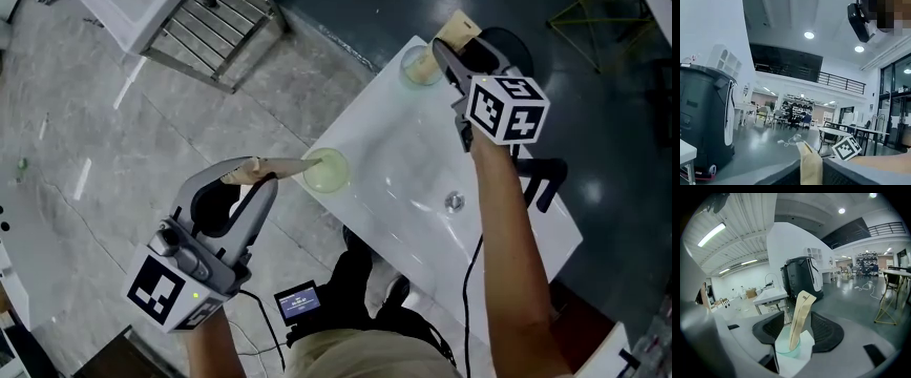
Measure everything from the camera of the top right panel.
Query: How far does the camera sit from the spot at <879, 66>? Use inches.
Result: 208.8 inches.
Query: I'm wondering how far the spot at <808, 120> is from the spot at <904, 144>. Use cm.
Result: About 498.4 centimeters.
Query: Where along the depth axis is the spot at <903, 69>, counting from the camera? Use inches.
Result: That's 148.9 inches.
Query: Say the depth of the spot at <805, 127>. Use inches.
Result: Its depth is about 237.7 inches.
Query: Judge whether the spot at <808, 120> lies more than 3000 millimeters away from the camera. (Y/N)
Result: Y
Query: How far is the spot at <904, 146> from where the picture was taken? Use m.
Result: The depth is 2.658 meters.
